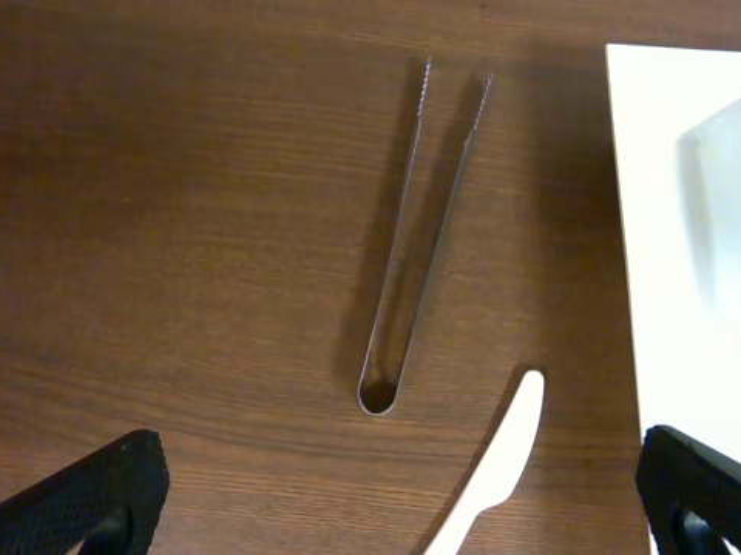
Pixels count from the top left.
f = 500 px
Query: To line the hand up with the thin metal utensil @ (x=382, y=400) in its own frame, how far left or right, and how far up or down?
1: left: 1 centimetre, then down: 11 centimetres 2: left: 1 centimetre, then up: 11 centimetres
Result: 1
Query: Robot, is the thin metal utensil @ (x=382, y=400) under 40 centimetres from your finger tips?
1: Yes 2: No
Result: 1
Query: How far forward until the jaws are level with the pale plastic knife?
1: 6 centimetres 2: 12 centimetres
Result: 2
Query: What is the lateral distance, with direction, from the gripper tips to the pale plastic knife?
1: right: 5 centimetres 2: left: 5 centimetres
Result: 1
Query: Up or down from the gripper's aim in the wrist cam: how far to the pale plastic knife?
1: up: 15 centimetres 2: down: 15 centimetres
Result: 2
